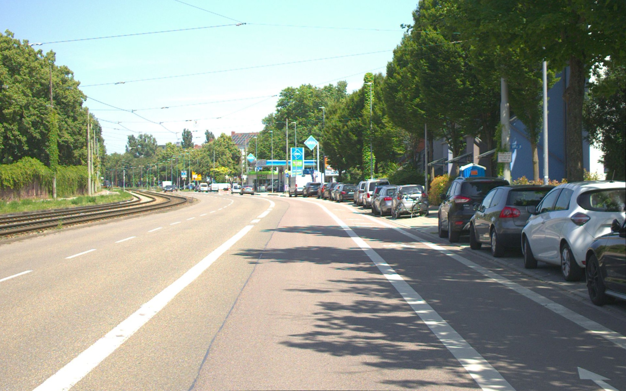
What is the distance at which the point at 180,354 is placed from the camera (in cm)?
984

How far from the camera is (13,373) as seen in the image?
900 centimetres

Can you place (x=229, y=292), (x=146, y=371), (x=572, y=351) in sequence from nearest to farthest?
1. (x=146, y=371)
2. (x=572, y=351)
3. (x=229, y=292)

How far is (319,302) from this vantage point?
47.1ft

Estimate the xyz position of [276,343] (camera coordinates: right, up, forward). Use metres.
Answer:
(-0.32, -1.44, 10.59)

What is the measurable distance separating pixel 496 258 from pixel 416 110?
46480 millimetres

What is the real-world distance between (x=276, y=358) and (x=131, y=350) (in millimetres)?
1356

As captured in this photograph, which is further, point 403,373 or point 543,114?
point 543,114

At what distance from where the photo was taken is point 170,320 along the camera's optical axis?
1229cm

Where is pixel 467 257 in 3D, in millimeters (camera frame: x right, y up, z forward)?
(3293, -1393, 23569)

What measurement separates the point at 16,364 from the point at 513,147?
127 feet

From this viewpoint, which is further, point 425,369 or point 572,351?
point 572,351

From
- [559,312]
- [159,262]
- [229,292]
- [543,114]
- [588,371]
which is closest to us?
[588,371]

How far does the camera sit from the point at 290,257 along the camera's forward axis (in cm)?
2237

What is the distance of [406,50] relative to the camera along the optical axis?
7863cm

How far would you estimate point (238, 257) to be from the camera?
22036 millimetres

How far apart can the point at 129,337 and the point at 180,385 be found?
259cm

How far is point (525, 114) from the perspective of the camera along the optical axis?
47148 millimetres

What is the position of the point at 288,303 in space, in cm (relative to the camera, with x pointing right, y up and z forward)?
(-29, -141, 1417)

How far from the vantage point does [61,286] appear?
16701 mm

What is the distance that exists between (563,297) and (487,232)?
31.1ft

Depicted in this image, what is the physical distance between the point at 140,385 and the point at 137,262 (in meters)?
13.2

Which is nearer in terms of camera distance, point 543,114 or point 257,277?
point 257,277
